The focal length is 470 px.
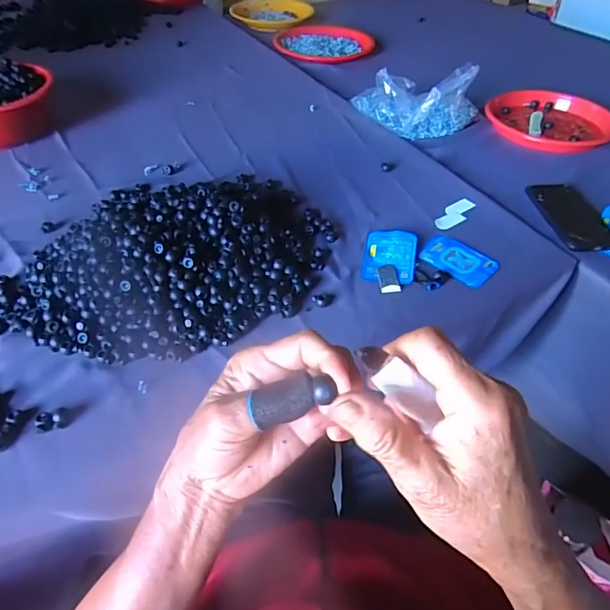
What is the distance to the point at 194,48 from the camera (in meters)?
1.216

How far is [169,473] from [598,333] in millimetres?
612

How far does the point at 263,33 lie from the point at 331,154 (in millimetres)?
685

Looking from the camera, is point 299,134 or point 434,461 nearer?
point 434,461

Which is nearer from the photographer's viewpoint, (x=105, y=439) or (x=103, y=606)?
(x=103, y=606)

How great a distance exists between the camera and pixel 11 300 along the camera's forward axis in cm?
55.3

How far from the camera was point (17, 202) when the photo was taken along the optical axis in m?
0.717

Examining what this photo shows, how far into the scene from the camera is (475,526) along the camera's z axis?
0.672 feet

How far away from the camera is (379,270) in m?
0.609

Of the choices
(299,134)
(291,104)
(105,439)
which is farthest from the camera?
(291,104)

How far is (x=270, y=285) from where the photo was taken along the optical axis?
567mm

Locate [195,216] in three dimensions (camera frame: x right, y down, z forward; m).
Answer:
(-0.136, -0.111, 0.584)

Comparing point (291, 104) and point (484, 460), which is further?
point (291, 104)

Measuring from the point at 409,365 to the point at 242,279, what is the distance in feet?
1.173

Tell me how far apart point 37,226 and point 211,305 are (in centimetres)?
33.1

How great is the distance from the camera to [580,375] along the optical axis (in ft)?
2.284

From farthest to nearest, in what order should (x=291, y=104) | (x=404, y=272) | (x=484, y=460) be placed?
(x=291, y=104)
(x=404, y=272)
(x=484, y=460)

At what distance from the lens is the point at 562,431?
0.748 m

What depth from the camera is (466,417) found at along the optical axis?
0.208m

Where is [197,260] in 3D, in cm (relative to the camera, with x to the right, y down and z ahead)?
(-12.5, -5.2, 54.9)

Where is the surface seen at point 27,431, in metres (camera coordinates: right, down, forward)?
(-0.264, 0.120, 0.446)

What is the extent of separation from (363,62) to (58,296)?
971 millimetres

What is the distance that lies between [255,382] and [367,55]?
1.180 meters
